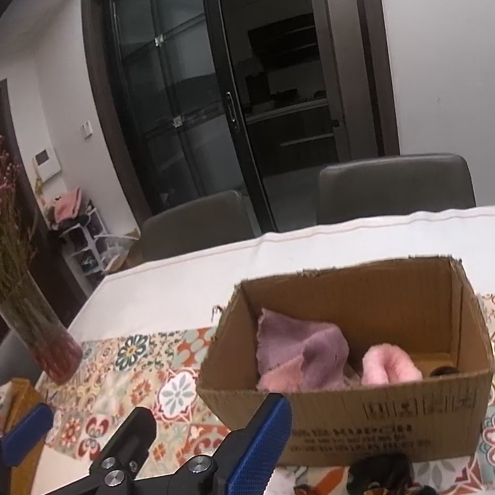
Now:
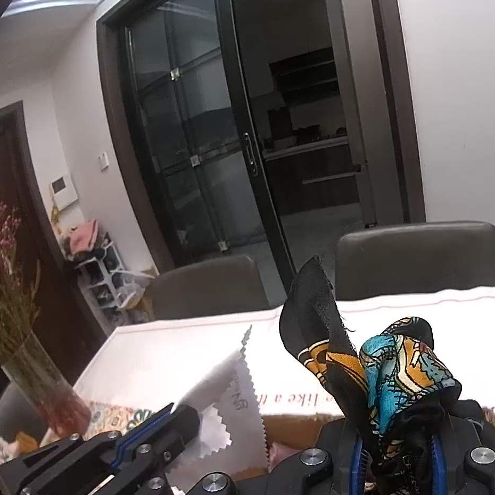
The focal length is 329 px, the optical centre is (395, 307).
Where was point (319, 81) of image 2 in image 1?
[297, 46]
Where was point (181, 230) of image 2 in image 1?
[164, 193]
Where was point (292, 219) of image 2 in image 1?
[271, 180]
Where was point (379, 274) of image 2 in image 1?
[357, 201]
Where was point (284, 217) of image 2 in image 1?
[264, 177]
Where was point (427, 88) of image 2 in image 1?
[403, 47]
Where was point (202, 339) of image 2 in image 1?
[191, 270]
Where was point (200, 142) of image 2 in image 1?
[182, 107]
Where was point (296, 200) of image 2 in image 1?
[274, 164]
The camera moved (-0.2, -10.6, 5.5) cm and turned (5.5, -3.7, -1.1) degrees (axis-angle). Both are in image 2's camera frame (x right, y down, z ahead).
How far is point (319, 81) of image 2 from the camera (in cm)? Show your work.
Match in image 1: (297, 46)
Lens distortion: too large to triangulate
Depth by eye ≈ 279.6 cm
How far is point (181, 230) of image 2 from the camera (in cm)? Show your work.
Match in image 1: (164, 193)
Lens distortion: too large to triangulate
Depth by eye ≈ 161.0 cm
